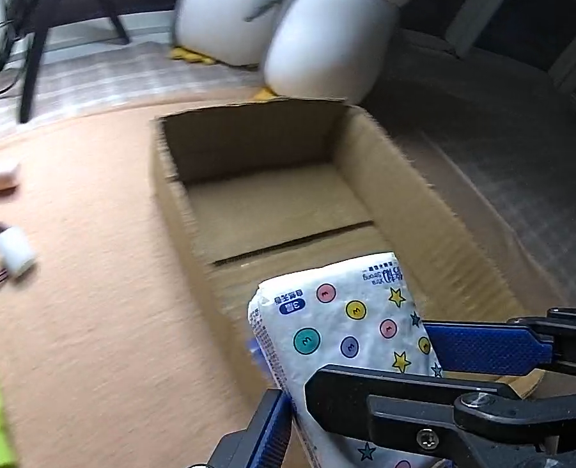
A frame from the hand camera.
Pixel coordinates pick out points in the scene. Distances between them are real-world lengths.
How far off is pixel x=404, y=0 from pixel x=96, y=333? No need to be exact.

38cm

I want to know how far pixel x=199, y=13 is from the camera. No need to be exact.

40cm

between pixel x=151, y=385 and pixel x=404, y=0 which is further from camera

pixel x=404, y=0

Depth estimate for pixel x=96, y=333, please. No need to be exact.

21cm

Need to know the nearer one: pixel x=349, y=217 or pixel x=135, y=451.

pixel x=135, y=451

What's the distance to pixel x=445, y=233 from the camera position? No need to be exact.

27cm

Pixel x=349, y=217 is how far from pixel x=445, y=233? No need to be exact.

8cm

